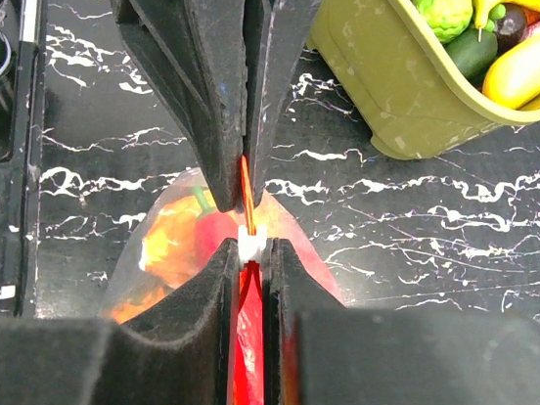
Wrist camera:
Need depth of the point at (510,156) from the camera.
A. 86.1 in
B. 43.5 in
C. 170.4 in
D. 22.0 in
D.

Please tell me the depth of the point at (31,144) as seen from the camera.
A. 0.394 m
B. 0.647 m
A.

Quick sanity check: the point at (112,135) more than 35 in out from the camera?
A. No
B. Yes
A.

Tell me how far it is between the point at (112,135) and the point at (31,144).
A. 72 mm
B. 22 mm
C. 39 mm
A.

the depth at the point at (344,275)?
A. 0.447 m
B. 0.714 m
A.

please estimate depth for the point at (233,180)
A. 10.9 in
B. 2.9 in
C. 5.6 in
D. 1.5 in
C.

